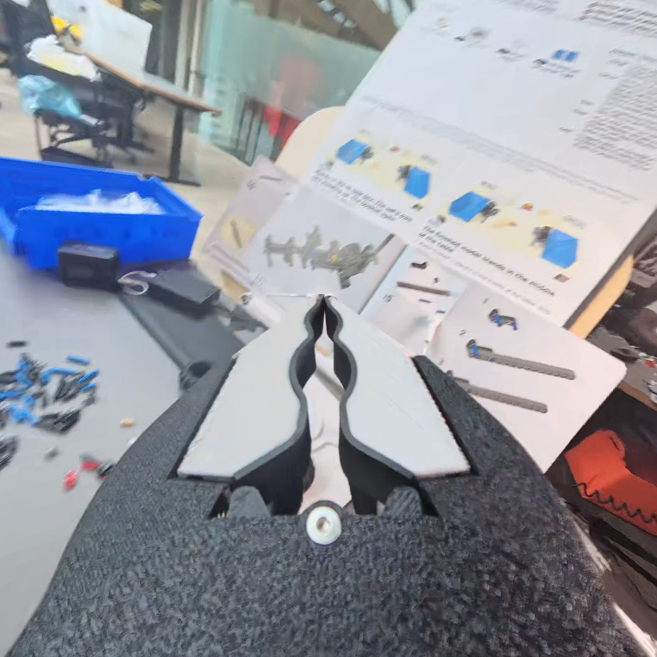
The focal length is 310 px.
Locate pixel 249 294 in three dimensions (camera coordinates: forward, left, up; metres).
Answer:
(0.321, 0.084, 0.036)

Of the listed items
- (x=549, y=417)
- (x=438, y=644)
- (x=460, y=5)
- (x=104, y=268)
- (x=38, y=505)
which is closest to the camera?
(x=438, y=644)

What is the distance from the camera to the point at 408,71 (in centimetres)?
30.3

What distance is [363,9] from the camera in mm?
3447

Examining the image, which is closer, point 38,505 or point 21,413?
point 38,505

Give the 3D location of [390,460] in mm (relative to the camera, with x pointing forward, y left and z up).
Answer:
(66, -13, -29)

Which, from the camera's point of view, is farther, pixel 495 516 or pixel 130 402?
pixel 130 402

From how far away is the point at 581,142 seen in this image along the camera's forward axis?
0.25 m

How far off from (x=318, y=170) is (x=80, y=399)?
36.7 centimetres

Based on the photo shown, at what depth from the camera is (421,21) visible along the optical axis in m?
0.31

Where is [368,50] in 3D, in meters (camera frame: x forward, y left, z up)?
(3.530, -0.462, 3.209)

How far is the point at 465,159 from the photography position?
0.27m

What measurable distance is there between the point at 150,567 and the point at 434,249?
282 millimetres

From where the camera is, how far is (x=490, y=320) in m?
0.25

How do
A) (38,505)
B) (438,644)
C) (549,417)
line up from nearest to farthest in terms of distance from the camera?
(438,644) → (549,417) → (38,505)

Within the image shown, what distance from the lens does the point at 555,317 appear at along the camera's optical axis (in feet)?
0.79

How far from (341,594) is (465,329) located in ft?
0.81

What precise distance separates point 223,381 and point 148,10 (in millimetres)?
7284

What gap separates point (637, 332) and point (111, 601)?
2.70m

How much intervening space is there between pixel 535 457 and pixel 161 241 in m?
0.67

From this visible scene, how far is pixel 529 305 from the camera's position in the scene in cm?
24.6

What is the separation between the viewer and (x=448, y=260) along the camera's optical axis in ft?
0.89

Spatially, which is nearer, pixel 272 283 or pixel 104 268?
pixel 272 283
